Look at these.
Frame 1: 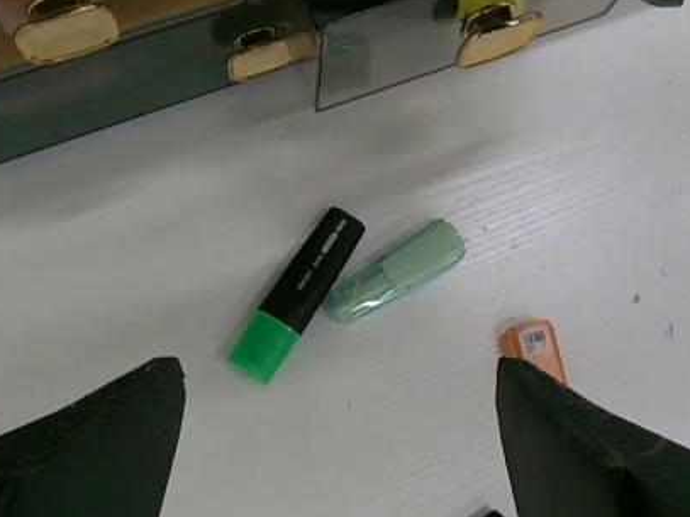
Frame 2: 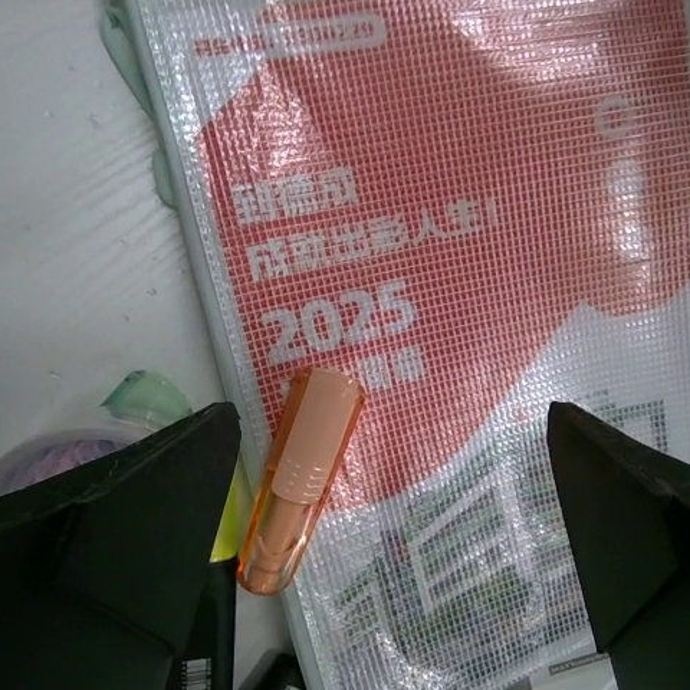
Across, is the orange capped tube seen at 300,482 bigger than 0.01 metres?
Yes.
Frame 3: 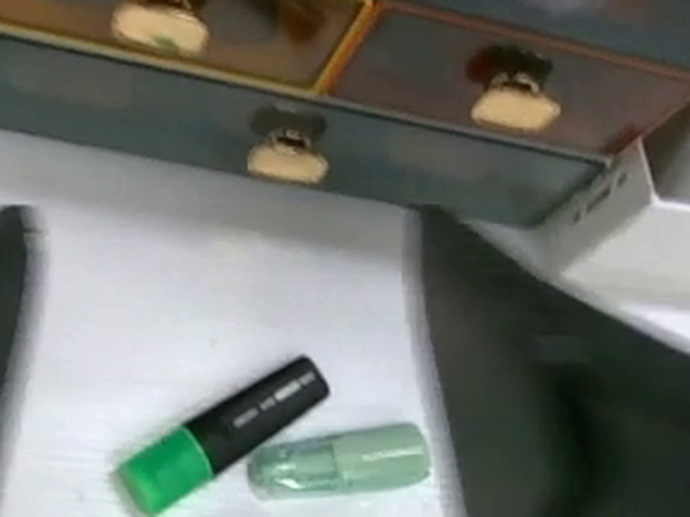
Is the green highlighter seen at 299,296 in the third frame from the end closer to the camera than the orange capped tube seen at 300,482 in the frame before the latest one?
No.
